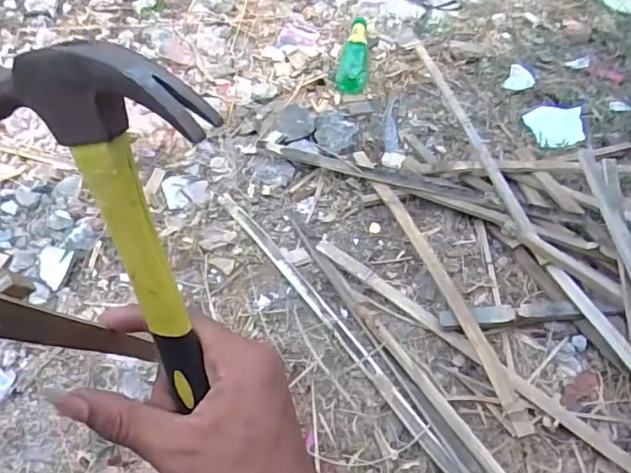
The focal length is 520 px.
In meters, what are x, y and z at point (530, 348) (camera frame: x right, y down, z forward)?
(0.278, 0.145, 0.676)

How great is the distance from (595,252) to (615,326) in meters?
0.108

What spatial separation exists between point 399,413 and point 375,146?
0.491 meters

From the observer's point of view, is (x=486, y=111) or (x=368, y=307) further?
(x=486, y=111)

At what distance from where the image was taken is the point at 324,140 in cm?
89.7

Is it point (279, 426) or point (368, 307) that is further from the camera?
point (368, 307)

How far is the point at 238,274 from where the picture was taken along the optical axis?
2.447 feet

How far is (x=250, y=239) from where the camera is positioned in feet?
2.553

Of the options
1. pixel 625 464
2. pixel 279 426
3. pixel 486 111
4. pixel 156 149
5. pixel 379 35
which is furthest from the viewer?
pixel 379 35

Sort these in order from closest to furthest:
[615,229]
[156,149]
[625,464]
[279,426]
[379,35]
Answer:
[279,426] < [625,464] < [615,229] < [156,149] < [379,35]

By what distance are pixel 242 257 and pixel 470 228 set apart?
34.9cm

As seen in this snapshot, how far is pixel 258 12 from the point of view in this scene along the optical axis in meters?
1.115

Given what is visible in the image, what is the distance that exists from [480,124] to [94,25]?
78.1cm

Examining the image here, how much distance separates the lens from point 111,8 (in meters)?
1.084

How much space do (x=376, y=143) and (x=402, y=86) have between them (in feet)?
0.556

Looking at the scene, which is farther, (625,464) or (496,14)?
(496,14)

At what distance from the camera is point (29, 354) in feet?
2.209

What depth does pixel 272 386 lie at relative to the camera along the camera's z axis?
246 mm

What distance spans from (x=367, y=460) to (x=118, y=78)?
520 millimetres

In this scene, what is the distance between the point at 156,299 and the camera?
0.751ft

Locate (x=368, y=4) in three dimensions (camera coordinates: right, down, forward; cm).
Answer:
(11.9, -52.0, 116.9)

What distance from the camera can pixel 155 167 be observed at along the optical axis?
0.859 meters

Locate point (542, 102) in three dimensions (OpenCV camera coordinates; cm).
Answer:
(43.0, -25.4, 98.9)
